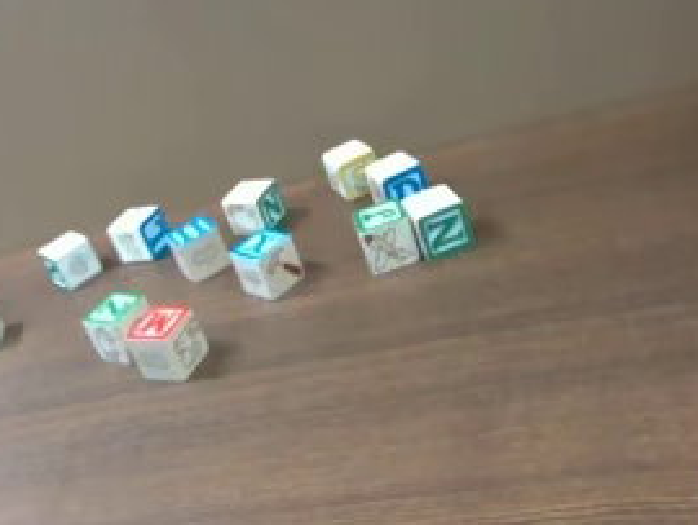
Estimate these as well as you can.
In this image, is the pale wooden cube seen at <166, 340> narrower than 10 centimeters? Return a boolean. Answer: true
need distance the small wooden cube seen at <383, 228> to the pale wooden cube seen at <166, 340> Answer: Around 13.7 centimeters, point to point.
